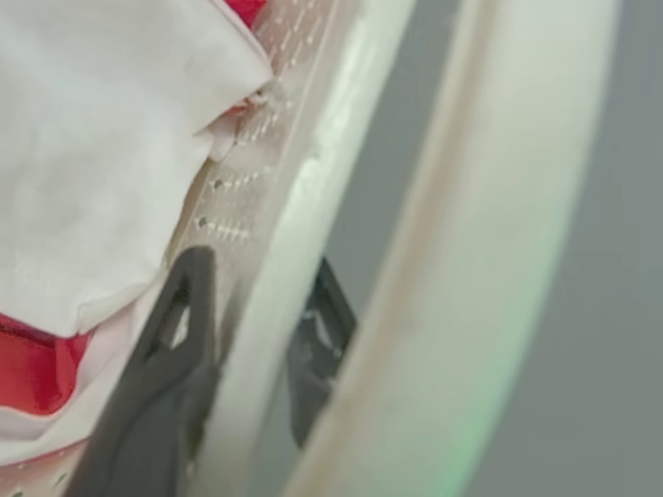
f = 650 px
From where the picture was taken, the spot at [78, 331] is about 194 mm away.
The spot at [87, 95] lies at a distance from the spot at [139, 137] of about 21 mm.
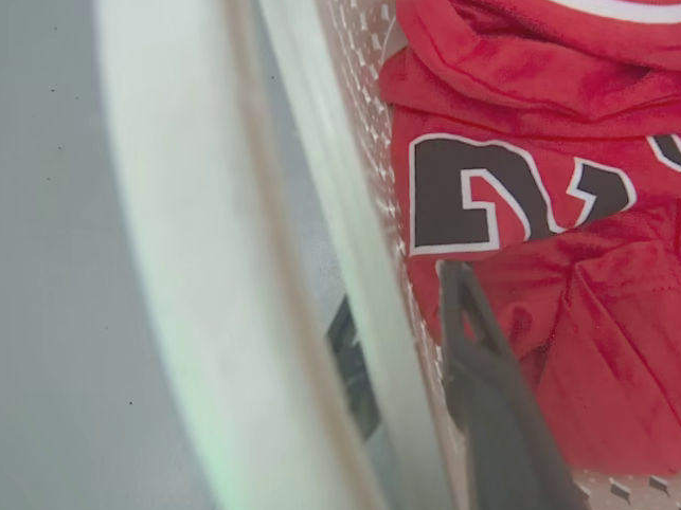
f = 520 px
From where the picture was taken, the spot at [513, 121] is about 173 mm away.
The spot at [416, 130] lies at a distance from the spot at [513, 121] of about 34 mm.
